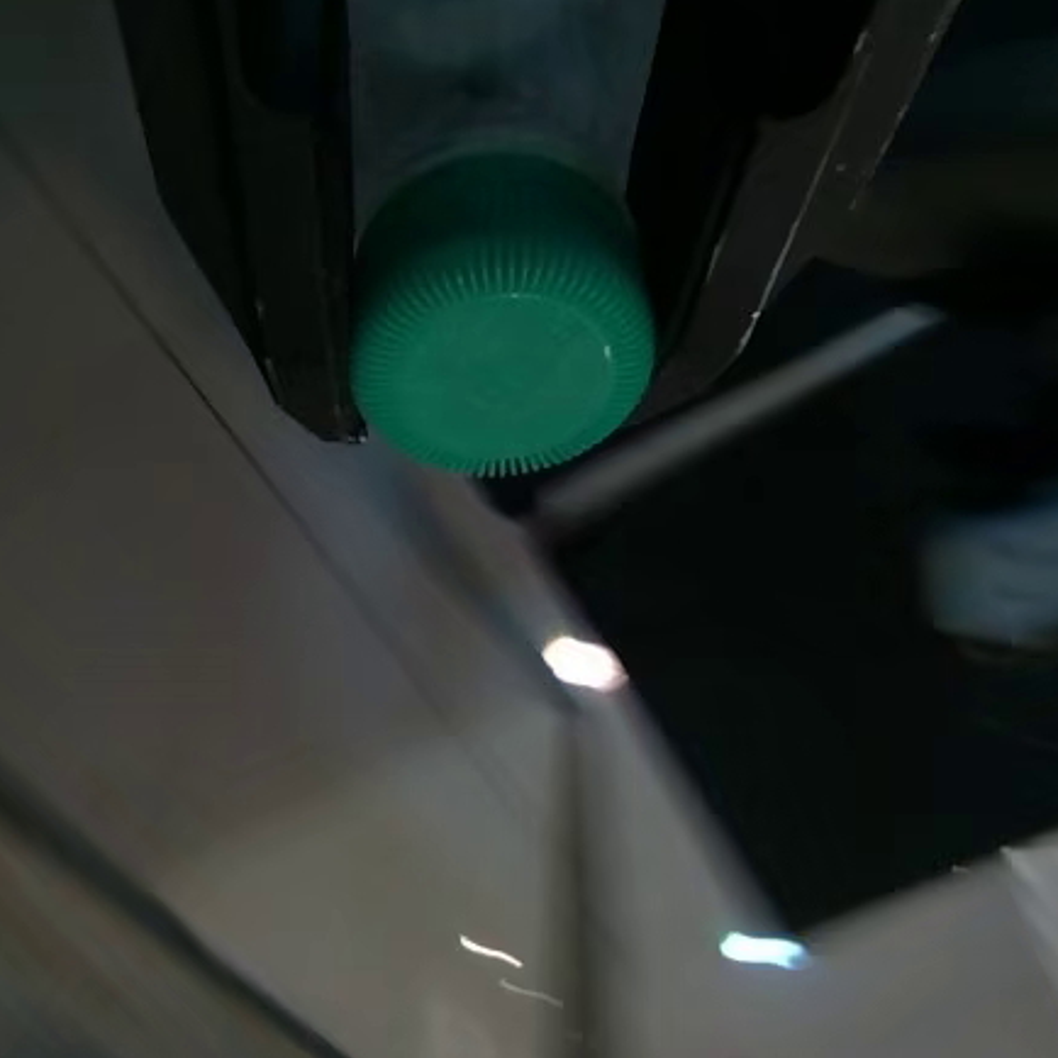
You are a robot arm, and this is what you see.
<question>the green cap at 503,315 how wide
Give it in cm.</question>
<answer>2.4</answer>
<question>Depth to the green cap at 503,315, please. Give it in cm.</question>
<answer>7.4</answer>
